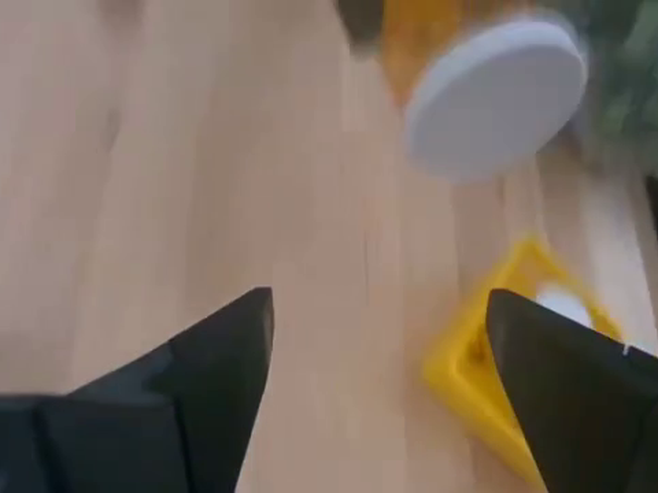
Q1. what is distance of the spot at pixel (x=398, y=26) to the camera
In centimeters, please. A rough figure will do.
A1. 12 cm

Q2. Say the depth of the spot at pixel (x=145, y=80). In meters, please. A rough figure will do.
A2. 0.27 m

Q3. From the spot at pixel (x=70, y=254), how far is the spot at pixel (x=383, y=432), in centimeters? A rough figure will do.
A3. 20 cm

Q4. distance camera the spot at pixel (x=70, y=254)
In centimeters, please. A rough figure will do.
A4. 23 cm

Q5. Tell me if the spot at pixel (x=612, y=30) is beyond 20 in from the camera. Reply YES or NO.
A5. NO

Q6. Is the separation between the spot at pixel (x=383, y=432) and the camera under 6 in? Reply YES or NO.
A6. NO

